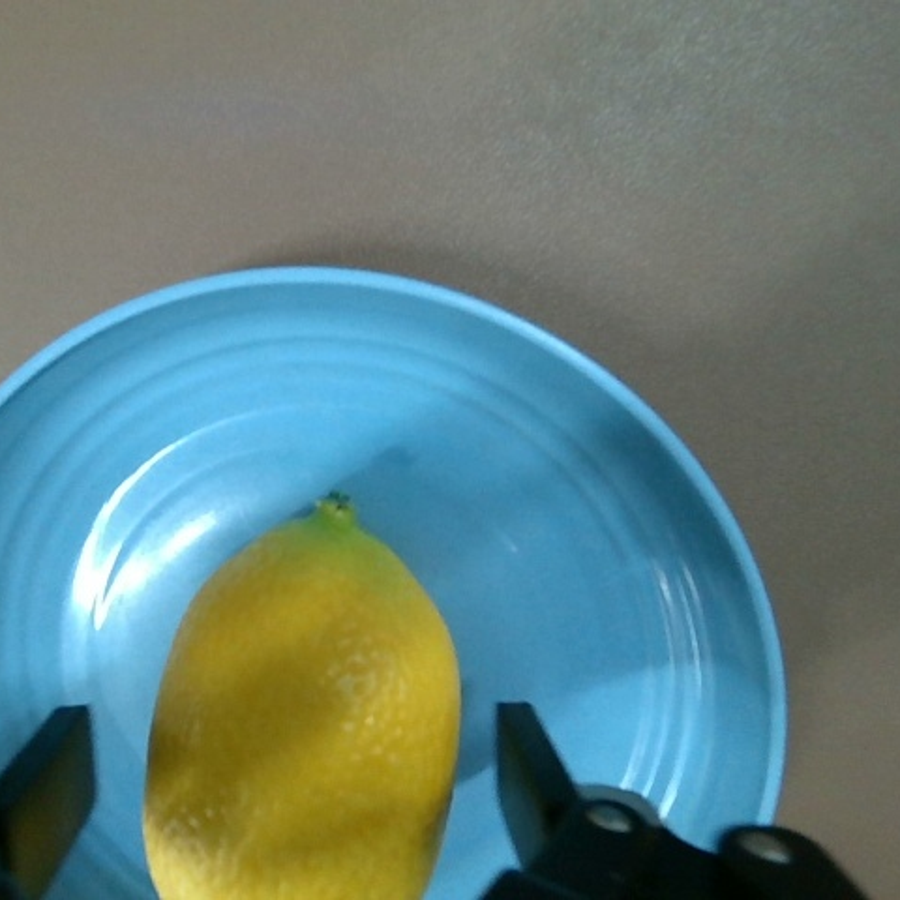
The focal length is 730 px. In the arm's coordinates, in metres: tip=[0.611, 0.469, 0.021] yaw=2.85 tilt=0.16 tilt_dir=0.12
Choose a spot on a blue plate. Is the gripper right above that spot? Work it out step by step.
Blue plate: pixel (563, 488)
Going straight down, the gripper lands at: (296, 717)
Gap right in the picture ≈ 0.057 m
Gap up in the picture ≈ 0.054 m
Picture right, in the arm's axes = (cos(yaw), sin(yaw)) = (cos(2.85), sin(2.85)) = (-0.958, 0.287)
Picture up, in the arm's axes = (-sin(yaw), cos(yaw)) = (-0.287, -0.958)
Move = gap right × picture right + gap up × picture up = 0.057 × (-0.958, 0.287) + 0.054 × (-0.287, -0.958) = (-0.070, -0.035) m
Goal = tip + move = (0.611, 0.469) + (-0.070, -0.035) = (0.541, 0.434) m
Length of the move = √((-0.070)² + (-0.035)²) = 0.078 m
Lined up (within 0.02 m)? 0.078 ≥ 0.02, so no
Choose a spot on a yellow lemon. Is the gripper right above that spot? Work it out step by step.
Yellow lemon: pixel (302, 713)
Going straight down, the gripper lands at: (296, 717)
Gap right in the picture ≈ 0.008 m
Gap up in the picture ≈ 0.021 m
Picture right, in the arm's axes = (cos(yaw), sin(yaw)) = (cos(2.85), sin(2.85)) = (-0.958, 0.287)
Picture up, in the arm's axes = (-sin(yaw), cos(yaw)) = (-0.287, -0.958)
Move = gap right × picture right + gap up × picture up = 0.008 × (-0.958, 0.287) + 0.021 × (-0.287, -0.958) = (-0.014, -0.018) m
Goal = tip + move = (0.611, 0.469) + (-0.014, -0.018) = (0.597, 0.451) m
Length of the move = √((-0.014)² + (-0.018)²) = 0.023 m
Lined up (within 0.02 m)? 0.023 ≥ 0.02, so no
